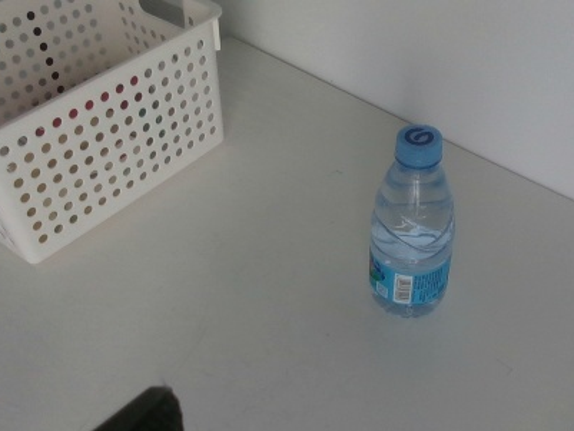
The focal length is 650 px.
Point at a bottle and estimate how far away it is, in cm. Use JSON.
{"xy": [411, 228], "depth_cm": 45.6}
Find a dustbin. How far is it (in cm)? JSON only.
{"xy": [60, 136], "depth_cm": 52.6}
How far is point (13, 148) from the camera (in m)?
0.484
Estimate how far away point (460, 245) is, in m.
0.593
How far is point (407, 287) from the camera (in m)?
0.492
